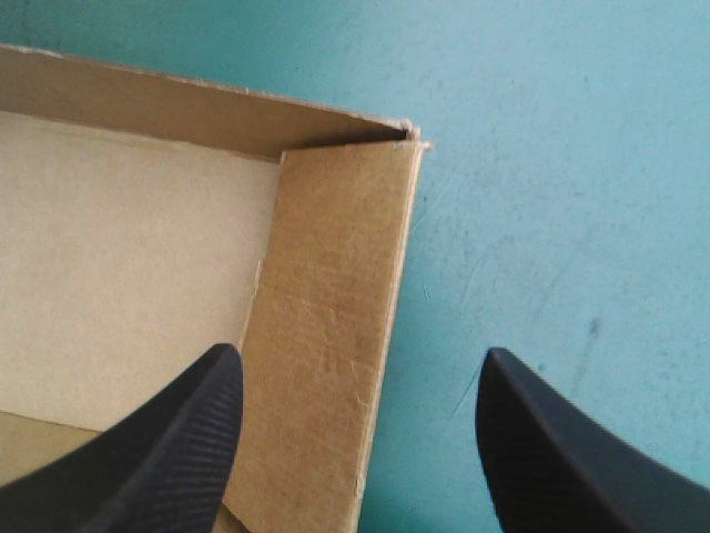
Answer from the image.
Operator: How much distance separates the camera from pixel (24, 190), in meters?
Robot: roughly 0.328m
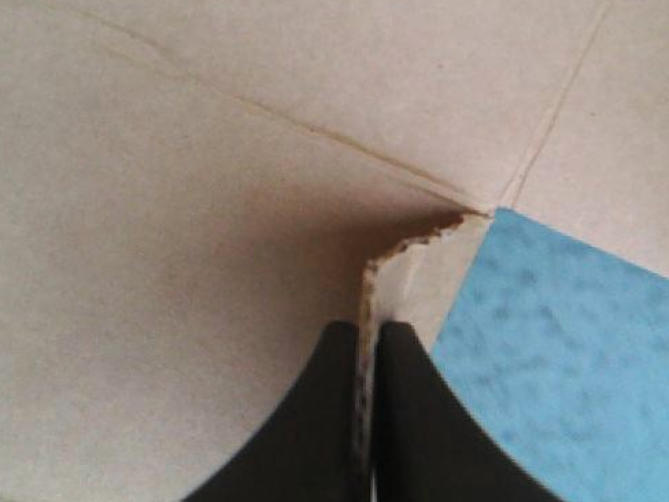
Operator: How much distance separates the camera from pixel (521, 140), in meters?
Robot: roughly 0.145m
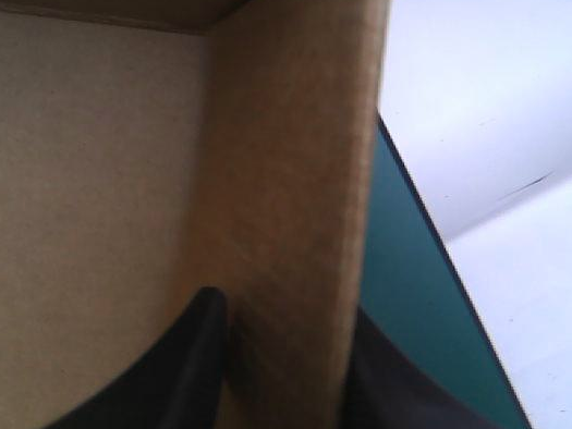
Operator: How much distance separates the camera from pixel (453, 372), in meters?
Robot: roughly 0.216m
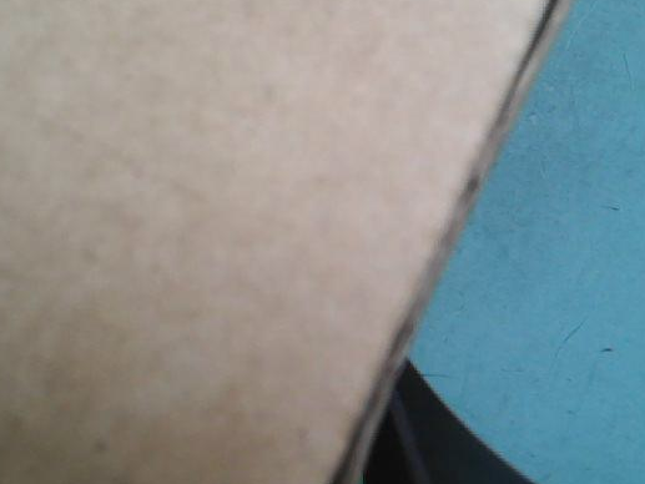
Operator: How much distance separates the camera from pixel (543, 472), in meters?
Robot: roughly 0.220m
